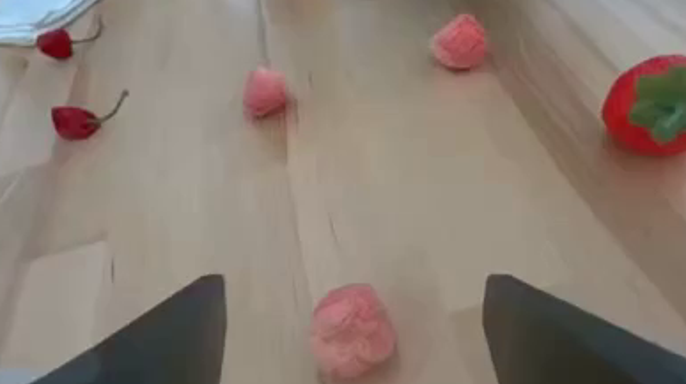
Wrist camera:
Is the red toy strawberry at 662,108 left or right of the robot hand?
Answer: right
Determine whether the gripper is lined up with the small pink round fruit at 351,331 to a tolerance of 3.4 centimeters. (yes/no)
Answer: no
How much further along its pointing direction must the tool tip go to reach the level of the small pink round fruit at 351,331 (centimetres)? Just the number.
Answer: 7.0
